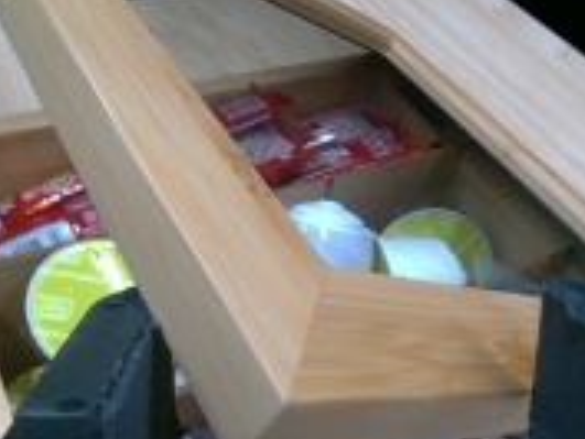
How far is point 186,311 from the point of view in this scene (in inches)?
3.36

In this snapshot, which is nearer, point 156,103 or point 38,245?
point 156,103

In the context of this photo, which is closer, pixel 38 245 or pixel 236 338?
pixel 236 338

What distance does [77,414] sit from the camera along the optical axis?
6.6 cm

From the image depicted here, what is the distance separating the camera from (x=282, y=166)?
0.971 feet

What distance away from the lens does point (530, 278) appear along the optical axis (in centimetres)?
27.3

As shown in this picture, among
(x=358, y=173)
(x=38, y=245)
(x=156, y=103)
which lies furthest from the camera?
(x=358, y=173)

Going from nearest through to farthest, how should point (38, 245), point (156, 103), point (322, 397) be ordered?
point (322, 397), point (156, 103), point (38, 245)

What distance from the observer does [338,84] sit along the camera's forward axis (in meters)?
0.345

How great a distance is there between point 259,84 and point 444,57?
25.4 centimetres

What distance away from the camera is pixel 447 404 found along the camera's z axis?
9.4 cm

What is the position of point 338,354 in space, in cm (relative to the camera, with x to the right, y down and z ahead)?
(0.6, 1.6, 8.5)

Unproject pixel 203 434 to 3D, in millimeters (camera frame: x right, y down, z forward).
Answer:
(-27, 66, 216)

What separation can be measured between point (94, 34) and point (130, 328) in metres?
0.064

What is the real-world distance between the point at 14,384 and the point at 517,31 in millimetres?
476

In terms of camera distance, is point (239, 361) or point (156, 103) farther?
point (156, 103)

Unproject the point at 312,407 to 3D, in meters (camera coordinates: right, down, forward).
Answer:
(0.002, 0.021, 0.077)

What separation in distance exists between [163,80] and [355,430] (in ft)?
0.232

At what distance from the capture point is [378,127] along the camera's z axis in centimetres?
34.2

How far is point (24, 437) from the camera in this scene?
66mm

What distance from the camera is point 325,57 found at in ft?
1.108

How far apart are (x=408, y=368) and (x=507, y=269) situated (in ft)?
0.688

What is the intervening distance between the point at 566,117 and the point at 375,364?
0.448 meters
